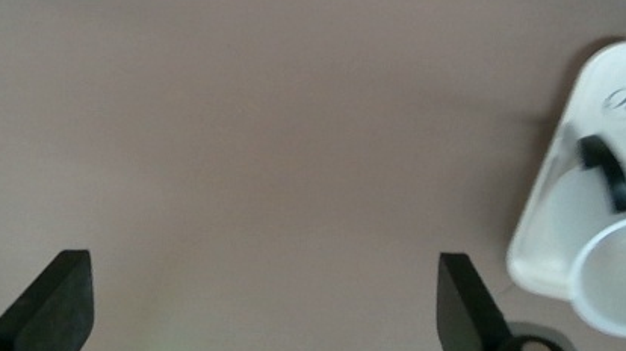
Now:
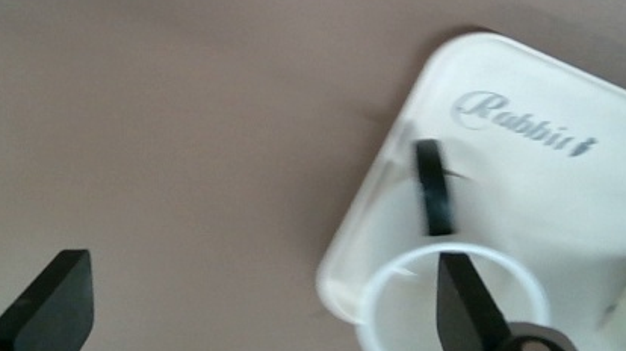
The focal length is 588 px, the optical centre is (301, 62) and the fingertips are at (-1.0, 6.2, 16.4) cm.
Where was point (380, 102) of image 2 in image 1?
[540, 110]
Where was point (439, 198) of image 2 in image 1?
[618, 182]
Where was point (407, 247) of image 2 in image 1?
[601, 225]
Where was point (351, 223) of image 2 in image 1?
[528, 211]
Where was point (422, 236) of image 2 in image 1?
[611, 215]
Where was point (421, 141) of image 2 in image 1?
[585, 138]
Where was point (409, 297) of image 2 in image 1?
[609, 265]
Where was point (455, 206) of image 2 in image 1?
out of view
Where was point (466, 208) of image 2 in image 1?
out of view
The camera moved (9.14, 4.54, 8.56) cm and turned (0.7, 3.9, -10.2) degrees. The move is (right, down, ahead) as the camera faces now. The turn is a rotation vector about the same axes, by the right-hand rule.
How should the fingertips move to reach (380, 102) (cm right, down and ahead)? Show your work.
Same point in image 1: (540, 110)
Lens distortion: small
Without the rotation = (540, 110) rotated by (-0.7, -3.9, 10.2) degrees = (483, 153)
Parallax in x = 483 - 380 = 103 px
Pixels from centre = 483 - 301 = 182 px
Depth = (focal length · move right - pixels from centre · move ahead) / parallax = (588 · 9.14 - 182 · 8.56) / 103 = (5374.32 - 1557.92) / 103 = 3816.4 / 103 = 37.1 cm
Right of the camera = (x - centre x) · depth / focal length = (380 - 301) · 37.1 / 588 = 5.0 cm
Down from the camera = (y - centre y) · depth / focal length = (102 - 62) · 37.1 / 588 = 2.5 cm
From the fingertips = (right, down, depth) - fingertips = (5.0, 2.5, 37.1) - (-1.0, 6.2, 16.4) = (6.0, -3.7, 20.7) cm
Would the fingertips close on that exact spot? no
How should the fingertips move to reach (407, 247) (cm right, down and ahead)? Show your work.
Same point in image 1: (601, 225)
Lens distortion: small
Without the rotation = (601, 225) rotated by (-0.7, -3.9, 10.2) degrees = (521, 274)
Parallax in x = 521 - 407 = 114 px
Pixels from centre = 521 - 301 = 220 px
Depth = (focal length · move right - pixels from centre · move ahead) / parallax = (588 · 9.14 - 220 · 8.56) / 114 = (5374.32 - 1883.2) / 114 = 3491.12 / 114 = 30.6 cm
Right of the camera = (x - centre x) · depth / focal length = (407 - 301) · 30.6 / 588 = 5.5 cm
Down from the camera = (y - centre y) · depth / focal length = (247 - 62) · 30.6 / 588 = 9.6 cm
From the fingertips = (right, down, depth) - fingertips = (5.5, 9.6, 30.6) - (-1.0, 6.2, 16.4) = (6.5, 3.4, 14.2) cm
Would the fingertips close on that exact spot? no
